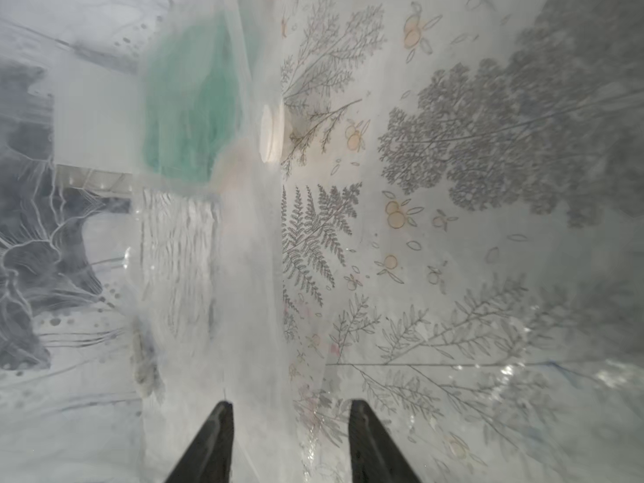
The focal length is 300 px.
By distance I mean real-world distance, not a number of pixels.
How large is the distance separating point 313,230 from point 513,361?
0.14 metres

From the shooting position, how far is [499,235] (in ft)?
0.49

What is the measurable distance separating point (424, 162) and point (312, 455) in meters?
0.22

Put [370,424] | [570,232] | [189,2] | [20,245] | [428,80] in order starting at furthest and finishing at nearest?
[20,245] → [189,2] → [428,80] → [570,232] → [370,424]

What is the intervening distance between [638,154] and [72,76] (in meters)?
0.64

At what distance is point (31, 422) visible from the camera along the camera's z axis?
0.52 meters

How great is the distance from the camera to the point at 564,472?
133mm

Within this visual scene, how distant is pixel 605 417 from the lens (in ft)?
0.41

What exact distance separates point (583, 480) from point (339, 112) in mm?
216

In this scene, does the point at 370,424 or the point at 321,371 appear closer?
the point at 370,424

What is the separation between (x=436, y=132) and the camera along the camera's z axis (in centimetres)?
16.9

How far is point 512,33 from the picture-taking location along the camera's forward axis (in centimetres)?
14.5

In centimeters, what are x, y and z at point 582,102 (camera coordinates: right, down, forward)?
(10.1, -5.1, 12.9)

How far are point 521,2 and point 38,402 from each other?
2.830 ft

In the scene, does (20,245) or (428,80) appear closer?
(428,80)

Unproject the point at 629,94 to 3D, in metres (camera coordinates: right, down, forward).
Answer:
(0.110, -0.050, 0.121)

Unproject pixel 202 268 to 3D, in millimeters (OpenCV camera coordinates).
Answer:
(-161, 34, 379)

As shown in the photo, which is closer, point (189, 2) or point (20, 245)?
point (189, 2)

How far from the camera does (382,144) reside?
19.2 cm

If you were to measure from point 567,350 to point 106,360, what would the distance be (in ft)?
2.61

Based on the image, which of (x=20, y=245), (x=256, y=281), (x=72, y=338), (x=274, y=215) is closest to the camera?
(x=274, y=215)

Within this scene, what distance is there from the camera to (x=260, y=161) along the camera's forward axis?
0.934 ft

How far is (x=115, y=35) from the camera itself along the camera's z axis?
0.46 meters
